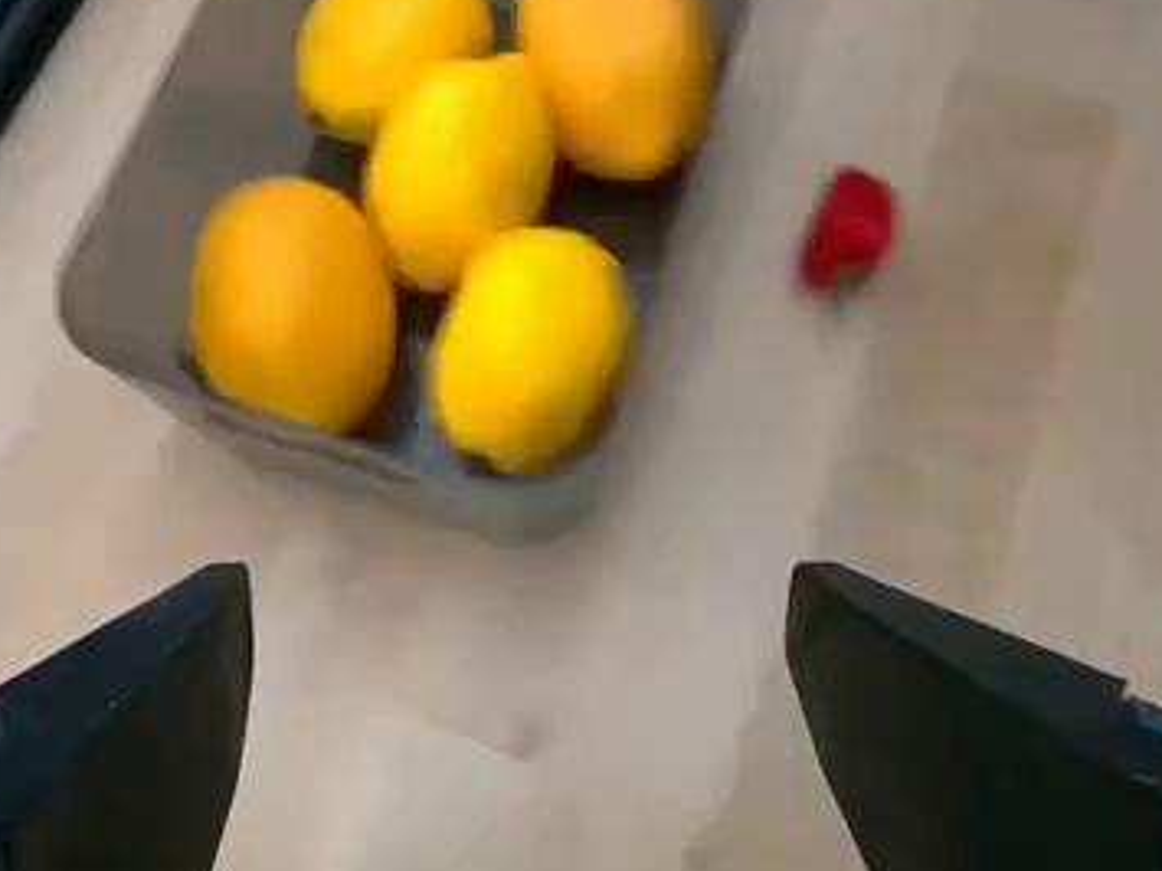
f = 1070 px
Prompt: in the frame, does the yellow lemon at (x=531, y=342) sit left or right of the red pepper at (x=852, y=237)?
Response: Left.

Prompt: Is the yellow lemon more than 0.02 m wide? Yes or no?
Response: Yes.

